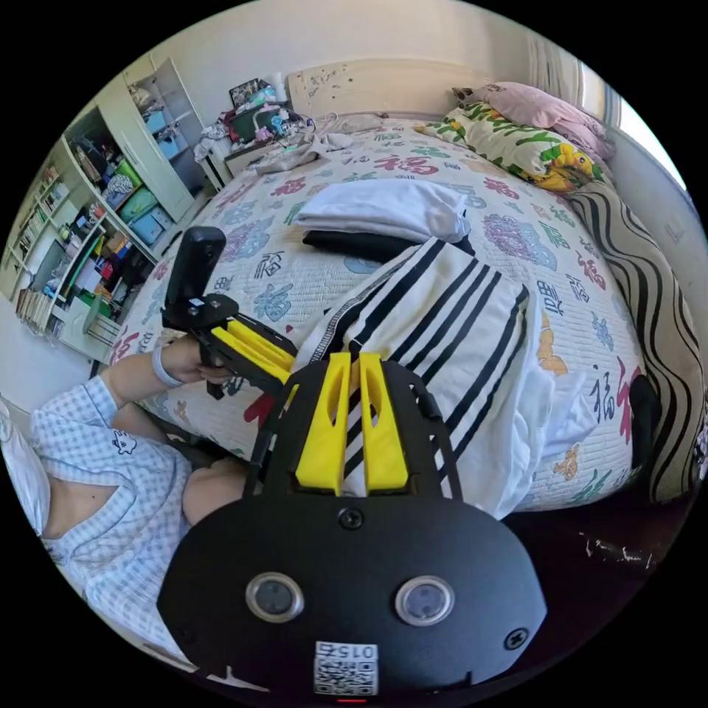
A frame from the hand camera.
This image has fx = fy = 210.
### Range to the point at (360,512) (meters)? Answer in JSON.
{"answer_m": 0.046}

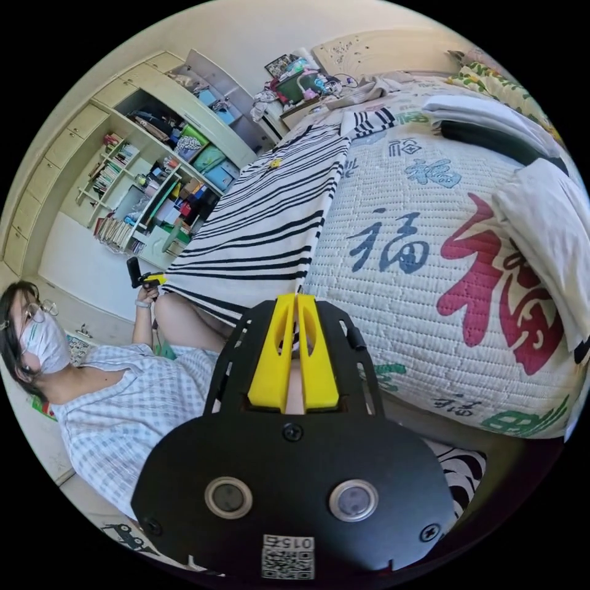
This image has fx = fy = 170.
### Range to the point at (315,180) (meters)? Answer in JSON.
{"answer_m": 0.284}

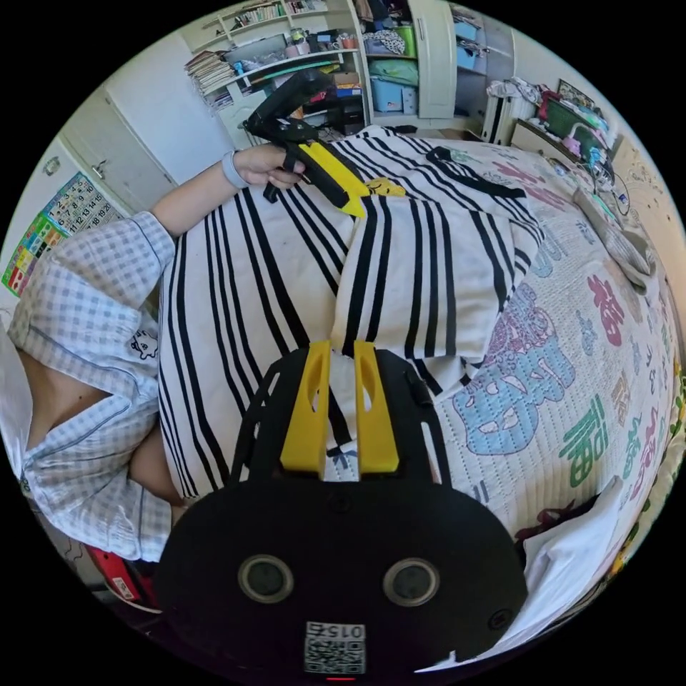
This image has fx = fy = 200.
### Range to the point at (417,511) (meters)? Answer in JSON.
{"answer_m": 0.041}

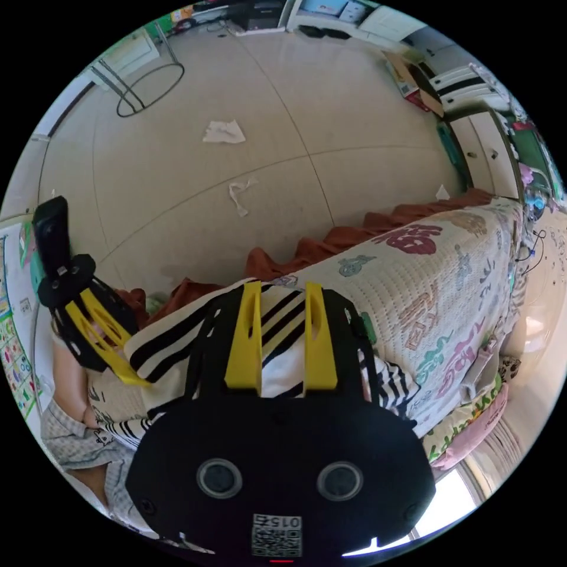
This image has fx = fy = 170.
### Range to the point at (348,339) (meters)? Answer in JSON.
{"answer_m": 0.075}

